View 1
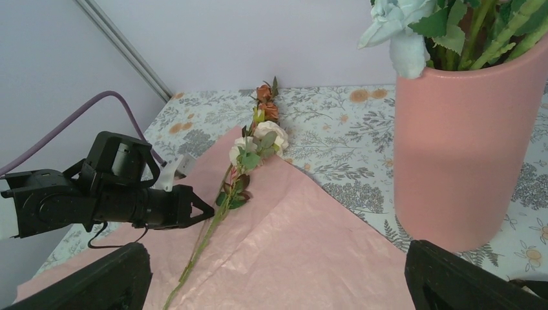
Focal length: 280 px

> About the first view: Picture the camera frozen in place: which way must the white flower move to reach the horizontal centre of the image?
Left
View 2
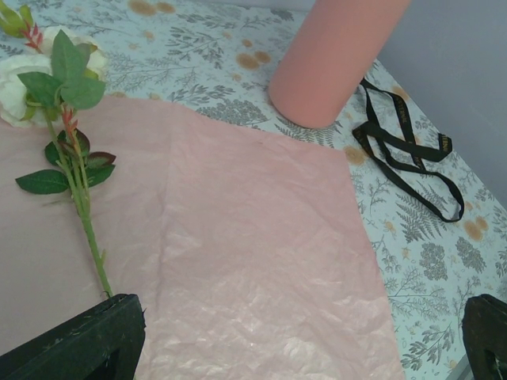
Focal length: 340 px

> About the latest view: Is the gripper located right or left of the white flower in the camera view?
Right
